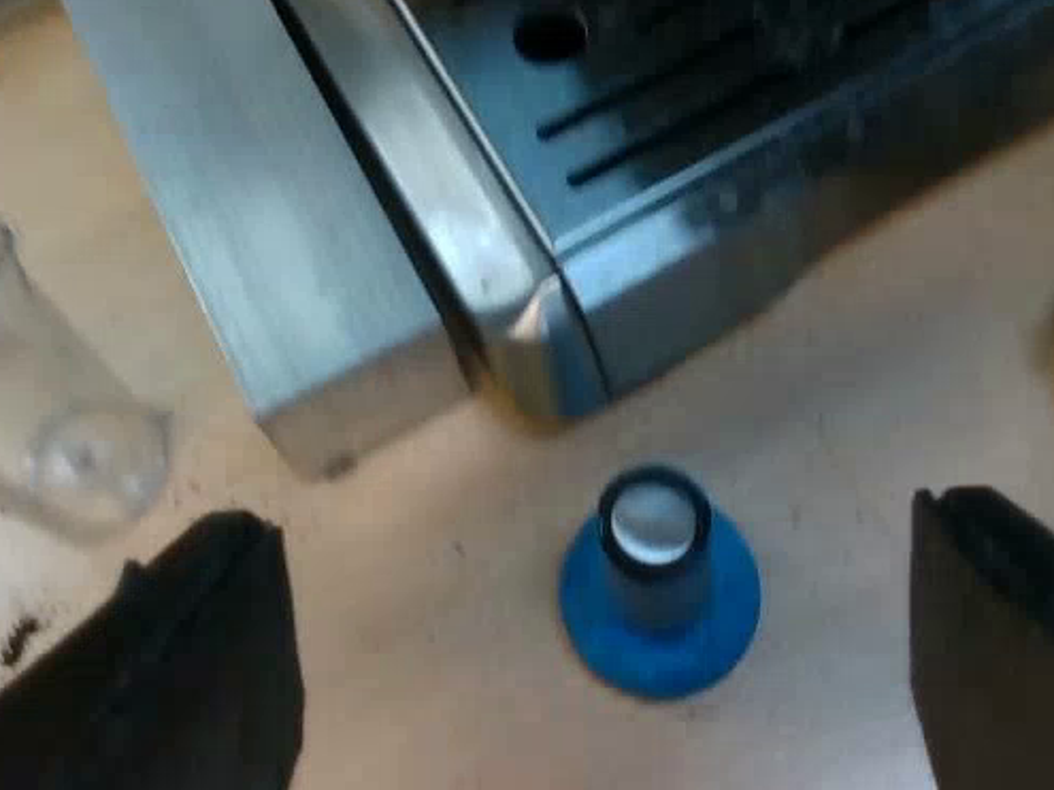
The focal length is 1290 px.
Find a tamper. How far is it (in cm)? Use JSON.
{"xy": [659, 590], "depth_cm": 26.4}
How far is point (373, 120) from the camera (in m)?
0.297
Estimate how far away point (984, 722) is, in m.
0.103
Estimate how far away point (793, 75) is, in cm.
29.0
